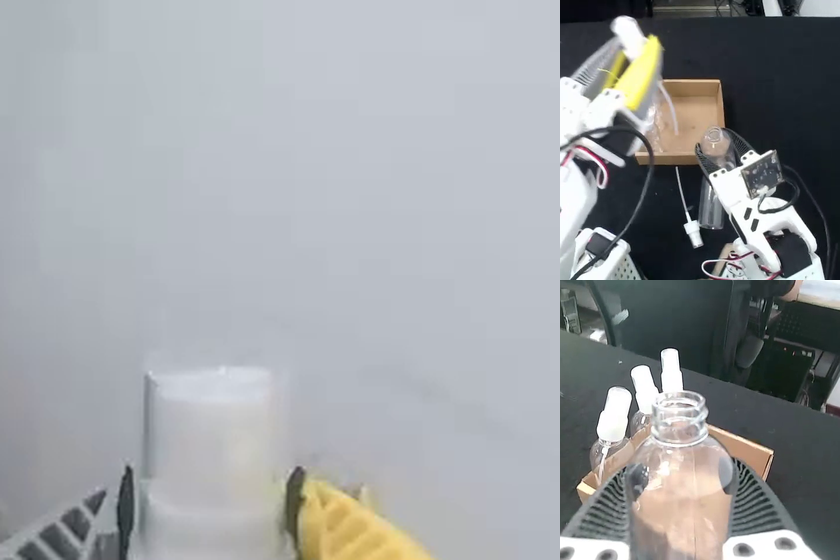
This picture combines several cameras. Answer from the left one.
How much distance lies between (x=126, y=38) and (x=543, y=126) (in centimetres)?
46.3

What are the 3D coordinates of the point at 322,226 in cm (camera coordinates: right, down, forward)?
(3.2, -4.1, 69.5)

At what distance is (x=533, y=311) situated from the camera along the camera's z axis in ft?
1.861

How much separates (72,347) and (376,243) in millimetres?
392

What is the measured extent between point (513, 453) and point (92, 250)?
19.40 inches

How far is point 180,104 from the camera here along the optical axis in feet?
2.701

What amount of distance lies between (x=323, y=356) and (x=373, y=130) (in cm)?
17.0

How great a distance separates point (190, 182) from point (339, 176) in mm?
174

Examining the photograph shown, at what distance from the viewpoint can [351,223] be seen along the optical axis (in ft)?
2.213

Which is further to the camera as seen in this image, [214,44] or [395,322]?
[214,44]

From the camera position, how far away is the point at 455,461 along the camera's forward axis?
0.597 metres

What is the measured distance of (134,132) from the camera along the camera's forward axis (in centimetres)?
87.0

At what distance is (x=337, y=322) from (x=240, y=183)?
0.160 metres

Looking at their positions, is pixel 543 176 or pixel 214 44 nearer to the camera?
pixel 543 176

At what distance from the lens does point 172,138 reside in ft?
2.721

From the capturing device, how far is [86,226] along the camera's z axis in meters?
0.913

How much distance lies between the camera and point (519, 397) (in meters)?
0.569

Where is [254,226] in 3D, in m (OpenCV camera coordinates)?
(-0.021, -0.044, 0.747)

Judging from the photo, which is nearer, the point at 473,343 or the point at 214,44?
the point at 473,343

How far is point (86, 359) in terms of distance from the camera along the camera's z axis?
35.27 inches

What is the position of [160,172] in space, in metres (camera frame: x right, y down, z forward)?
(-0.111, -0.099, 0.838)
